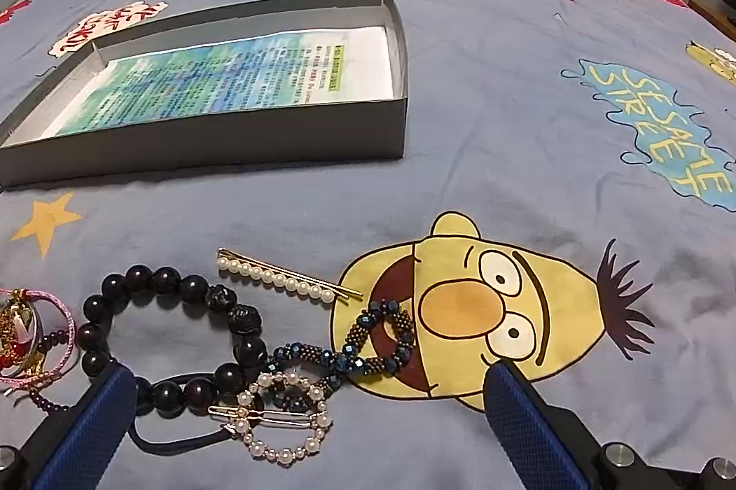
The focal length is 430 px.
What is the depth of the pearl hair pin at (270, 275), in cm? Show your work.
Physical size ≈ 6.3 cm
Endpoints: (216, 258), (347, 300)
Size in pixels = √((347 − 216)² + (300 − 258)²) = 138 px
Distance = focal length × physical size ÷ size in pixels = 430 × 6.3 ÷ 138 = 19.6 cm
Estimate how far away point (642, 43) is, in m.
0.33
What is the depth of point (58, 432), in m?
0.07
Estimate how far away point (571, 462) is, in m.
0.06
